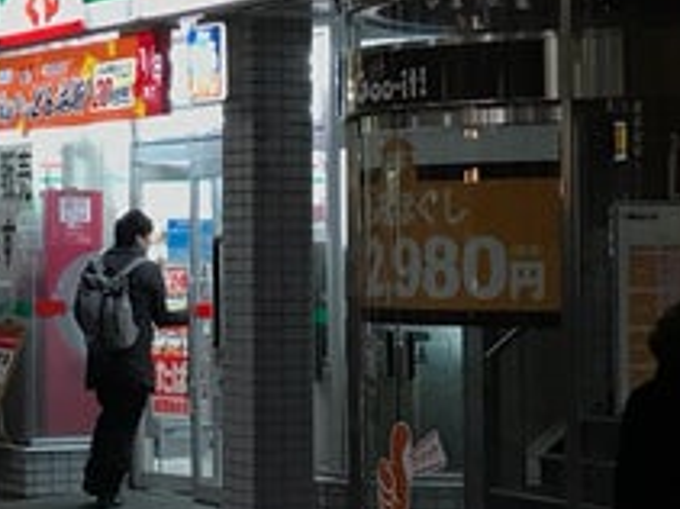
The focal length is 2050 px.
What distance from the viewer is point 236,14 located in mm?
10223

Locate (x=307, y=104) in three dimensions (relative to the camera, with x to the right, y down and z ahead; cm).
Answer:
(-17, -78, 1061)

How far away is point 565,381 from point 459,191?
93cm

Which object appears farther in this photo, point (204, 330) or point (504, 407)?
point (204, 330)

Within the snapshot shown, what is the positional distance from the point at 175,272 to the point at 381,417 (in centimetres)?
387

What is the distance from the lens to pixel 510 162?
8.74 meters

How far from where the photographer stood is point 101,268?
12.0 m

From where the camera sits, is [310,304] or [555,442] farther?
[310,304]

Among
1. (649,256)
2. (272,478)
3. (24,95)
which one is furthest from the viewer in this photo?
(24,95)

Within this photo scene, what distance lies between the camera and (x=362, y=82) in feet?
30.7

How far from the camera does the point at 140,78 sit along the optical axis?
11.7 m

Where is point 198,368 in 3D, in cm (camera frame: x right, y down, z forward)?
(-88, 71, 1274)

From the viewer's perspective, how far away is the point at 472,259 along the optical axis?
8.87 meters

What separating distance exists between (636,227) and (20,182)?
5563mm

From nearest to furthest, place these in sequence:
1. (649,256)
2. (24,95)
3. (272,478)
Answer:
(649,256) < (272,478) < (24,95)

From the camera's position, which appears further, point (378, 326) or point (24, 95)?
point (24, 95)

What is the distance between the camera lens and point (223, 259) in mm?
10657

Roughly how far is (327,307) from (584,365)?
2.91 m

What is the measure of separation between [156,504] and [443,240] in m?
4.14

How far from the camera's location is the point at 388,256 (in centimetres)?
925

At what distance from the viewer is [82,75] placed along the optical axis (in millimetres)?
12217

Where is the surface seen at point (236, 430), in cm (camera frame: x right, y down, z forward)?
(-53, 90, 1048)

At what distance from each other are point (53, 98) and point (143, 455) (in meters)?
2.39
